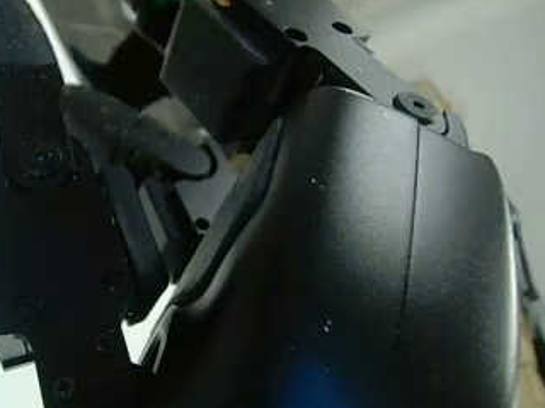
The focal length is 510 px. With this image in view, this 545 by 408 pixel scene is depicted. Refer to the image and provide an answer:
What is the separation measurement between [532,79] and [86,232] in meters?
3.461

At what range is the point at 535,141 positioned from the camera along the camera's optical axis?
10.480ft

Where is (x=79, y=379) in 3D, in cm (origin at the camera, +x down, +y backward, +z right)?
(2.5, -6.7, -2.6)

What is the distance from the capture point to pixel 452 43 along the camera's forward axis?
10.527 ft

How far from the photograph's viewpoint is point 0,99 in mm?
78

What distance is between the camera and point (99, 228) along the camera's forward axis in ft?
0.247

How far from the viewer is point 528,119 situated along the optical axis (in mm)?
3187

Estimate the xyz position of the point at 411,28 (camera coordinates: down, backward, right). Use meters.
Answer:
(-1.019, -3.229, 0.776)

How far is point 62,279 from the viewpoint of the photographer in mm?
71

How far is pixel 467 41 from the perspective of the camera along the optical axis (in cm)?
319.6

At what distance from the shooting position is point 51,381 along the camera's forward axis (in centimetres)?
6.6

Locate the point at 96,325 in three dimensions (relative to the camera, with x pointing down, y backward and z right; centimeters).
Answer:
(1.8, -7.0, -2.5)

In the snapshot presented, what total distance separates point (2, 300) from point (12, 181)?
1.9 centimetres

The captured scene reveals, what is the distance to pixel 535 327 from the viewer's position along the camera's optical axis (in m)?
3.310
